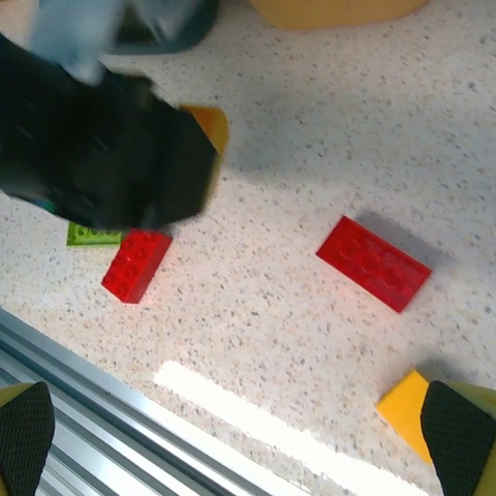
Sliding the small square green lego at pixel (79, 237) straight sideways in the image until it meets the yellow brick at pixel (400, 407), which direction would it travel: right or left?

right

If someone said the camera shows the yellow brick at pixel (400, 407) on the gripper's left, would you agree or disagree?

disagree

